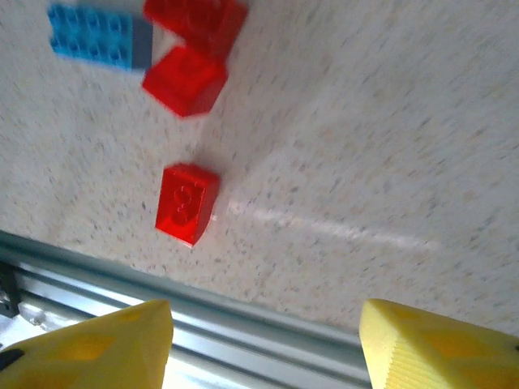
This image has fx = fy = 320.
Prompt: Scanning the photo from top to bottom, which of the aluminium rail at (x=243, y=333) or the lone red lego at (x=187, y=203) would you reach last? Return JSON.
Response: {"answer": "the aluminium rail"}

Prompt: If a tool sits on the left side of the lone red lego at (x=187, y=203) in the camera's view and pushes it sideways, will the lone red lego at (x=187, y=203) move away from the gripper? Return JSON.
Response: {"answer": "no"}

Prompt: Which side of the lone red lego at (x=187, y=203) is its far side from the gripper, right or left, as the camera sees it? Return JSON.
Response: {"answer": "left"}

